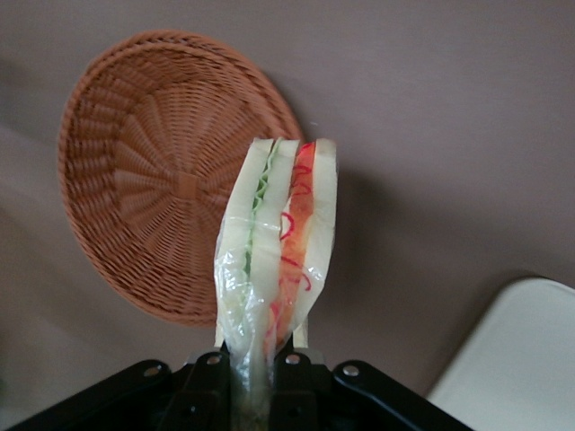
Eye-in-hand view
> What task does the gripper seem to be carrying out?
It seems to be moving a wrapped sandwich to or from a woven basket.
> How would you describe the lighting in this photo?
Rather dim, with soft shadows
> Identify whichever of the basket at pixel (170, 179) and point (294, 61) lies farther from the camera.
the basket at pixel (170, 179)
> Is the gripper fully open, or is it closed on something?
Closed on something
